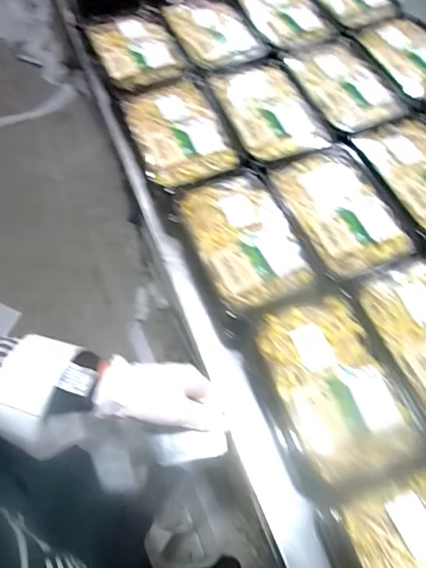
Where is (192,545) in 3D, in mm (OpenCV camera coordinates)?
(-54, 693, 1227)

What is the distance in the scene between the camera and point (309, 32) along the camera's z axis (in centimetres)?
74.1

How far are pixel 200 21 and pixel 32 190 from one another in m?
1.277

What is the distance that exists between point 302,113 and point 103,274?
4.105 feet

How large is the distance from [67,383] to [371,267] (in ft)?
1.149

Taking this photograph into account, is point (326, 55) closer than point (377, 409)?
No

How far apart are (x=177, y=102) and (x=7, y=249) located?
134.2cm

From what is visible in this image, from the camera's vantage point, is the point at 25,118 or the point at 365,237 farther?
the point at 25,118

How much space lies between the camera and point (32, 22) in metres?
2.277

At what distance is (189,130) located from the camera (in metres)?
0.612

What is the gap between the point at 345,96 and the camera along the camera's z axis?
661mm

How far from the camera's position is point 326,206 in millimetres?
565

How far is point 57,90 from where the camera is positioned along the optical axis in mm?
2102

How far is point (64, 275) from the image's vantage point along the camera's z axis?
176.7 centimetres

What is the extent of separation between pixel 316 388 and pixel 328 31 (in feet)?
1.965

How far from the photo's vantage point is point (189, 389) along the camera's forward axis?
0.417m

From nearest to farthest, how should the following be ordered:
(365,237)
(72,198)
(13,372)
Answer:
(13,372) < (365,237) < (72,198)

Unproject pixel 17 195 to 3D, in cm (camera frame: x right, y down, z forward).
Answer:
(-77.4, -35.1, 180.0)

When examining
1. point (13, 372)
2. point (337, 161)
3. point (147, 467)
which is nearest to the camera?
point (13, 372)

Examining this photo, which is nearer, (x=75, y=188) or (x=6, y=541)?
(x=6, y=541)

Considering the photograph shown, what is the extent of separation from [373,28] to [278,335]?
57.1 centimetres

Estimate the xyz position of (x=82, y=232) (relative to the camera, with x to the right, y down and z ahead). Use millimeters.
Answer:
(-497, -193, 1731)

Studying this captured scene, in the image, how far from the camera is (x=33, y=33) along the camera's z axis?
2.245 metres
